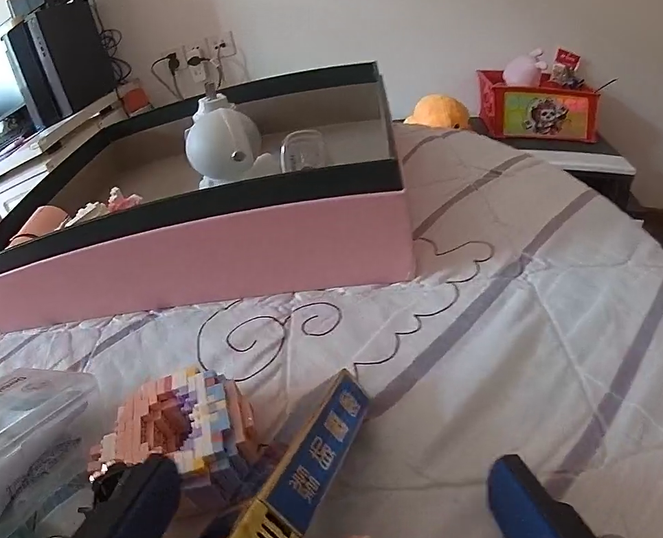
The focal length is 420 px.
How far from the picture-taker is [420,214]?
233 millimetres

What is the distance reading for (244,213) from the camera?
6.92 inches

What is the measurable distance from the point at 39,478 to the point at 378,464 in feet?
0.396

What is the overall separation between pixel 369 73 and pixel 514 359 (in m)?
0.294

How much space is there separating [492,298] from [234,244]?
11.4cm

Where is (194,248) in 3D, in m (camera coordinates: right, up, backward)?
(-0.063, 0.011, -0.188)

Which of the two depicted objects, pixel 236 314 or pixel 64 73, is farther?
pixel 64 73

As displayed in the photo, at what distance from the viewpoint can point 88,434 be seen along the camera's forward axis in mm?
148

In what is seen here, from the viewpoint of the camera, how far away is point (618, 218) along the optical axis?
20.8 centimetres

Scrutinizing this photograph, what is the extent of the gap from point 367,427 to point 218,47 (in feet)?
4.548

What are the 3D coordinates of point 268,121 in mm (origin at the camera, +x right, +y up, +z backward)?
(-57, 140, -378)

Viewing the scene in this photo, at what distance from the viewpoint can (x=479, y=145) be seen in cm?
29.7

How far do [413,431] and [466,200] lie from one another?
0.151 m

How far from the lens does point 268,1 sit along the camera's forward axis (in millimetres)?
1113

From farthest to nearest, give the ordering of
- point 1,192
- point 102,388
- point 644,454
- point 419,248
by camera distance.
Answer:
point 1,192
point 419,248
point 102,388
point 644,454

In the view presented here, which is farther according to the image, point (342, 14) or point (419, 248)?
point (342, 14)

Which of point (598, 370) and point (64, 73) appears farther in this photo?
point (64, 73)

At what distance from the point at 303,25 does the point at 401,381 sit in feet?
4.248

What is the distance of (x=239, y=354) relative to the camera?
0.566 feet

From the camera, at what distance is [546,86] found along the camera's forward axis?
1.016 metres

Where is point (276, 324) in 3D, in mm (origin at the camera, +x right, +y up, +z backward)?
(-24, -24, -184)

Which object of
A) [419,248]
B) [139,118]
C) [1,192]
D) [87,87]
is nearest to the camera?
[419,248]

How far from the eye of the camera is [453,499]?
4.22 inches
